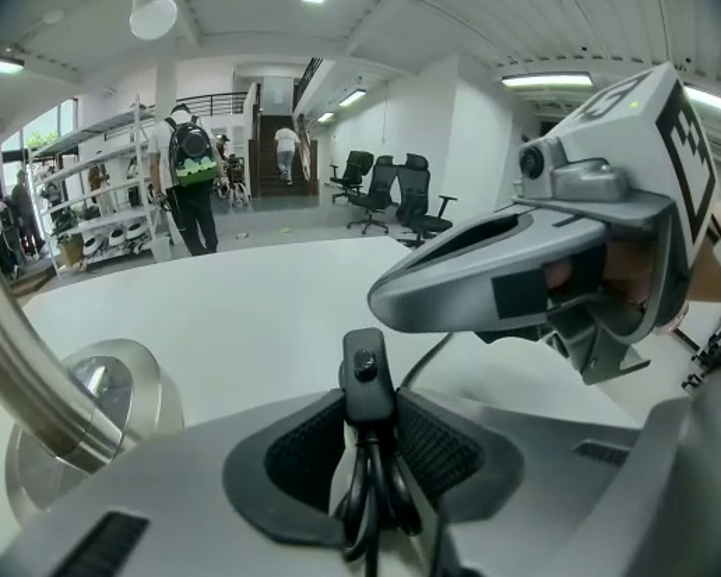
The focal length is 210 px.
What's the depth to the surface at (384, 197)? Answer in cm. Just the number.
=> 296.6
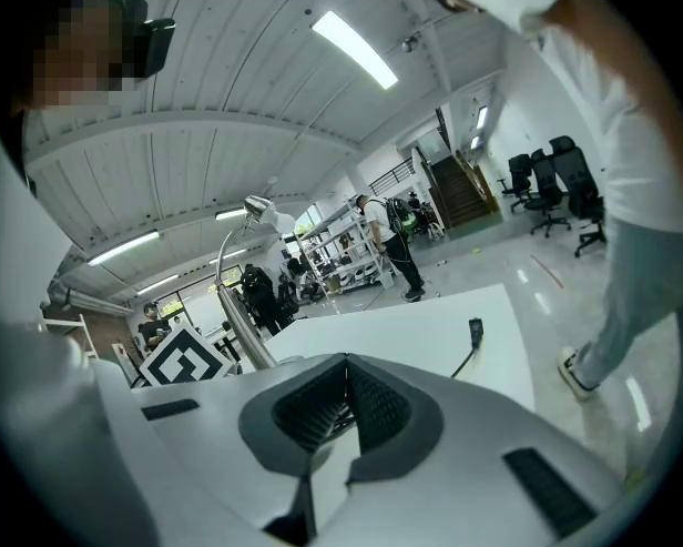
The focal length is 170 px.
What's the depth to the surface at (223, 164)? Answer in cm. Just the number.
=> 185.8
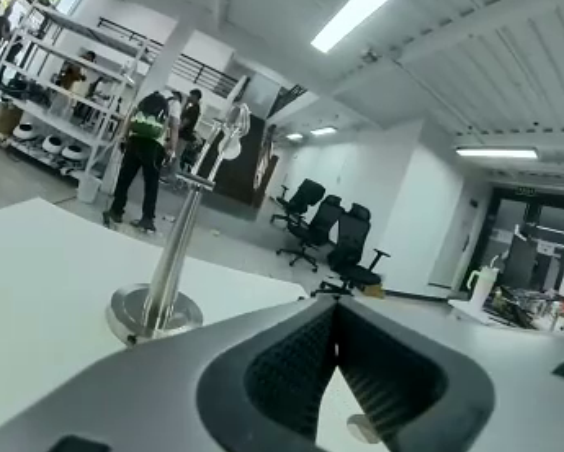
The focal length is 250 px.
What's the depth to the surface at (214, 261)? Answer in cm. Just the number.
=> 270.7
